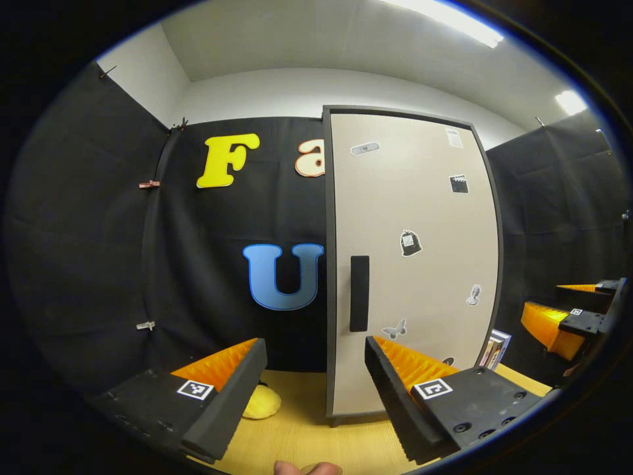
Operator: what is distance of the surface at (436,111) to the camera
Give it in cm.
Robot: approx. 76.9 cm
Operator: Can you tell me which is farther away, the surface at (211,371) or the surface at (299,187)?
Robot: the surface at (299,187)
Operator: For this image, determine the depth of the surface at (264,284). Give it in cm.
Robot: approx. 83.4 cm
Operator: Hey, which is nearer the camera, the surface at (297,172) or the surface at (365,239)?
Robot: the surface at (365,239)
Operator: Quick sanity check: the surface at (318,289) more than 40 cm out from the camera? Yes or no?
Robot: yes
